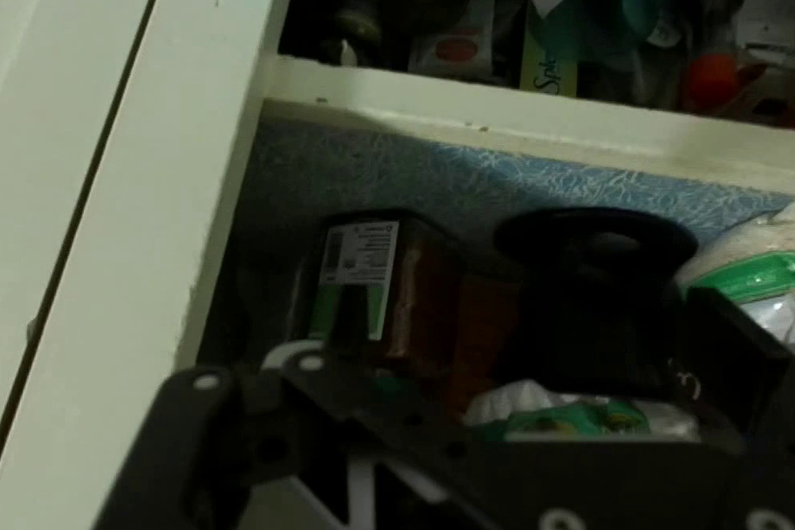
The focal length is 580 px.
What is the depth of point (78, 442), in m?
0.178
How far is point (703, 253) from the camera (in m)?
0.313
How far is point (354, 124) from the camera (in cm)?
26.2
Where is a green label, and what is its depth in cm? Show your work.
Position in the image: (763, 276)
Endpoints: (745, 258), (755, 299)
Size in pixels = √((755 − 745)² + (299 − 258)²) = 42 px
True size ≈ 2.1 cm
Depth = focal length × true size / size in pixels = 580 × 2.1 / 42 = 29.0 cm
